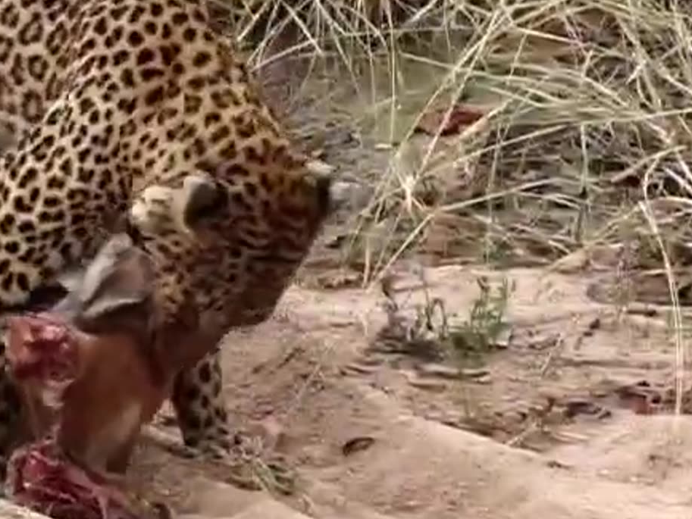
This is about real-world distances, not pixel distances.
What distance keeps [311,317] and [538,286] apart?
27.3 inches

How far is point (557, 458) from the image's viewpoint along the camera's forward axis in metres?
4.93

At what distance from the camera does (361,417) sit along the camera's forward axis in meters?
5.05

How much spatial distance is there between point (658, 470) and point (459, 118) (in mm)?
2459

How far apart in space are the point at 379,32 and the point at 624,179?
97 centimetres

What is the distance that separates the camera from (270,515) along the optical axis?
4.16 metres

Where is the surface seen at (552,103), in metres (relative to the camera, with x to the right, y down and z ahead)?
(0.61, -0.46, 7.08)

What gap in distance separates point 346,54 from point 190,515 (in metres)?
3.38

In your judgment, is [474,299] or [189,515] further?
[474,299]

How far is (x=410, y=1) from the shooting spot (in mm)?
7651

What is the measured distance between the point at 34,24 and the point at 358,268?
164 centimetres

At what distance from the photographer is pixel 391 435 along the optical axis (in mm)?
4910

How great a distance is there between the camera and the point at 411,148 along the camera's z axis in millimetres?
6901

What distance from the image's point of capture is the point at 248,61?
23.9 feet

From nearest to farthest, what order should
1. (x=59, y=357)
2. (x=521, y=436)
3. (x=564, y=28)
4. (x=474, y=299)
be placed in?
(x=59, y=357), (x=521, y=436), (x=474, y=299), (x=564, y=28)

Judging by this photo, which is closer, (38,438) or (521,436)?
(38,438)

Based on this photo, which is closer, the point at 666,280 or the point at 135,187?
the point at 135,187

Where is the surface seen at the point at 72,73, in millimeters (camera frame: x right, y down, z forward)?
(-534, -363, 4695)

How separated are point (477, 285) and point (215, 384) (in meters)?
1.38

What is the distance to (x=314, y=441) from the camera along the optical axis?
195 inches

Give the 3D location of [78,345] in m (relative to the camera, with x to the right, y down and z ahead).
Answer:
(-0.44, 0.14, 3.99)

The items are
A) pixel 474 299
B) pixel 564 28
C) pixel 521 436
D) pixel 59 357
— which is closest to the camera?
pixel 59 357

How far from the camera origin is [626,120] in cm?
696
